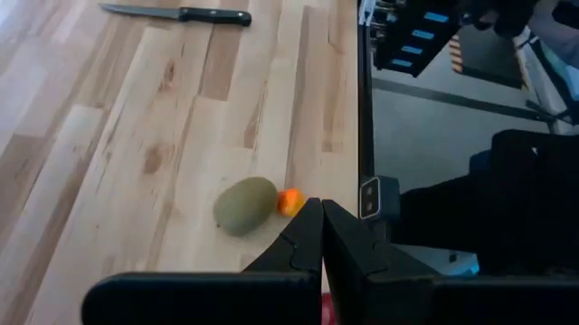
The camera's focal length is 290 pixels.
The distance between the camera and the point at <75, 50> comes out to 14.8 inches.
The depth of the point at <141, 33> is 16.0 inches.
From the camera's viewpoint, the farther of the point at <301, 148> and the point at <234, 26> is the point at <234, 26>.
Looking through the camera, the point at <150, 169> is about 13.2 inches away.
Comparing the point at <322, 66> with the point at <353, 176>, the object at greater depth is the point at <322, 66>.
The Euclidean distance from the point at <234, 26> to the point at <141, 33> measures 5.2 inches.
